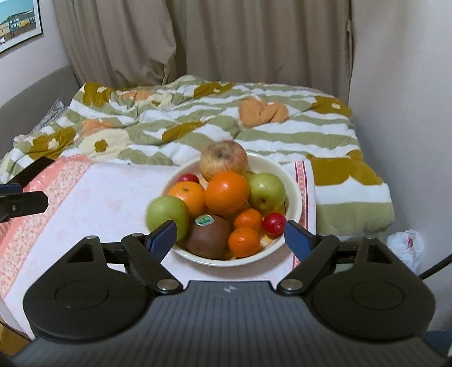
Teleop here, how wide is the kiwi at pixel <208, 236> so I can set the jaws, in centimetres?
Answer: 4.3 cm
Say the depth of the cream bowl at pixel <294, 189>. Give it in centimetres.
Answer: 28.4 cm
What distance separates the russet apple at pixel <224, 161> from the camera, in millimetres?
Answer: 290 mm
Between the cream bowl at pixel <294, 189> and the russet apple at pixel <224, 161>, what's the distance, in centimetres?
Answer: 10.5 cm
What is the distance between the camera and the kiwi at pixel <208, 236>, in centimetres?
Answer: 22.7 cm
